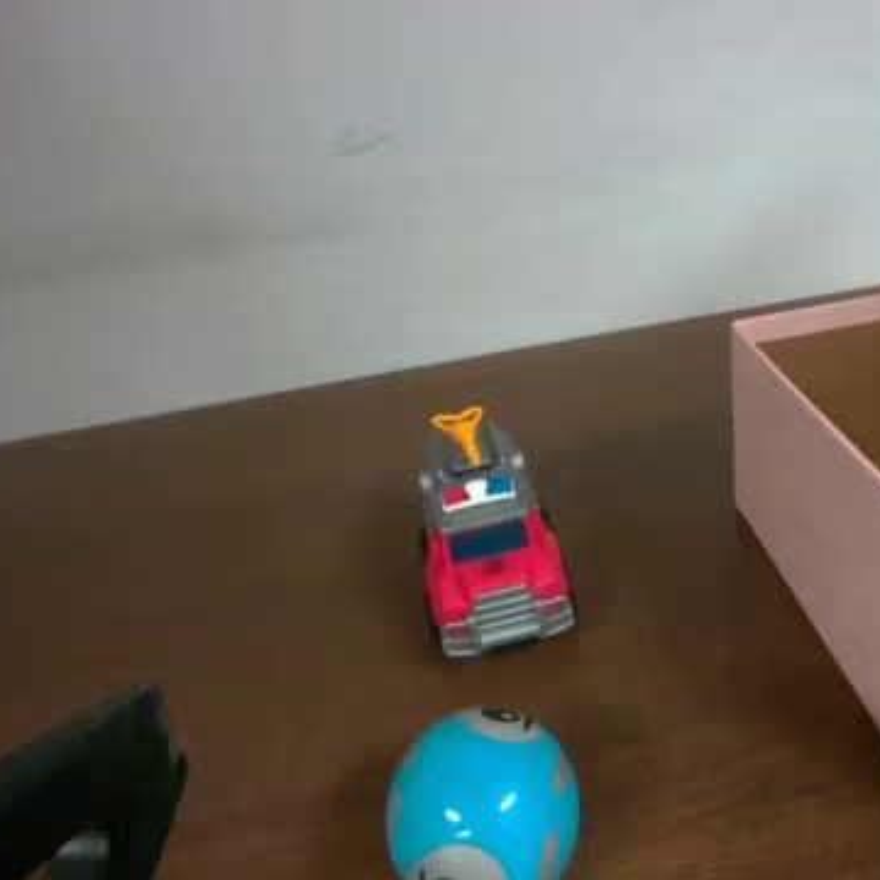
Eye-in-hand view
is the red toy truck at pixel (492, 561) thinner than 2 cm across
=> No
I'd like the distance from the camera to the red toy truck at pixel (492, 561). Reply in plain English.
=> 33.5 cm from the camera.
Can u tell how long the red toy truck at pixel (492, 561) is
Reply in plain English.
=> 10.9 cm or so.
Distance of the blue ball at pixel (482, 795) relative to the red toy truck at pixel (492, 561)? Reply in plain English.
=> The distance is about 12.1 cm.
